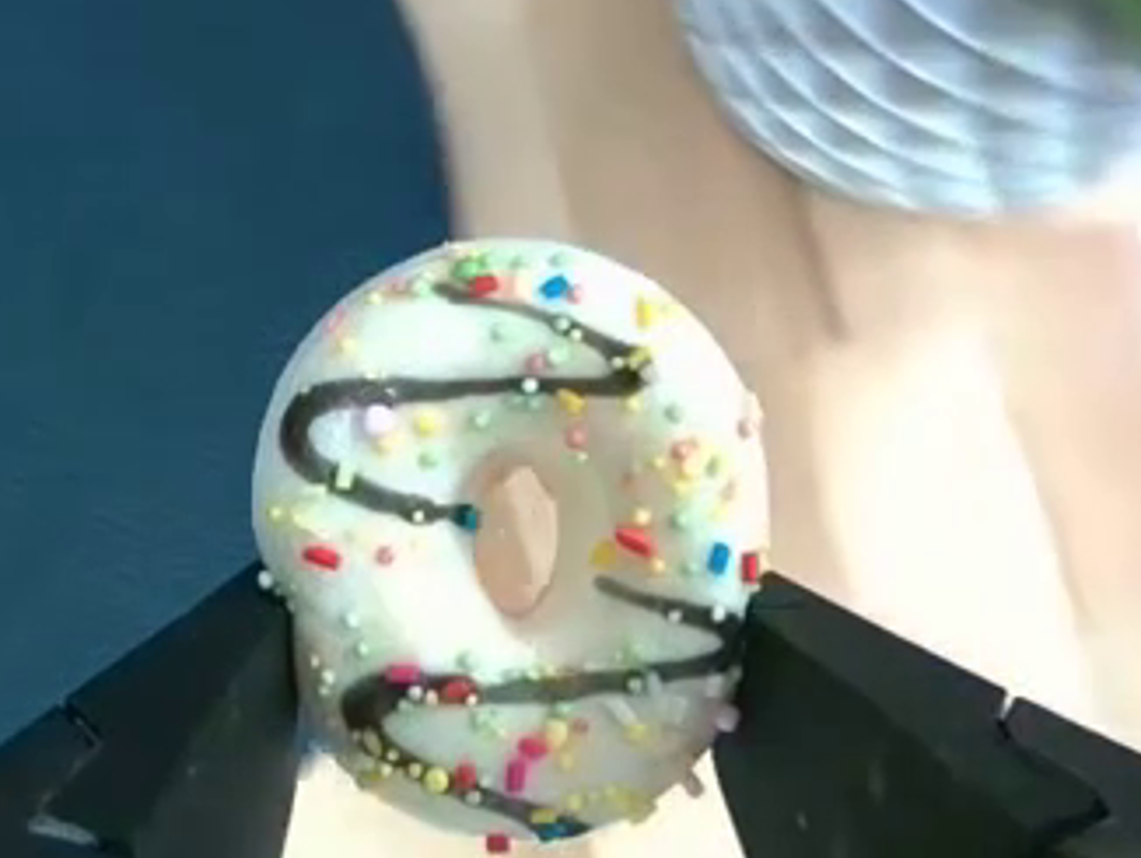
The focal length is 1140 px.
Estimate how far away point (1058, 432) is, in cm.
27.2
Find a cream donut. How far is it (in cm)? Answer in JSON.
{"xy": [509, 358], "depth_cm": 9.4}
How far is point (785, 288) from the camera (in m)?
0.278
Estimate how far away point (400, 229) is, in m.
0.282
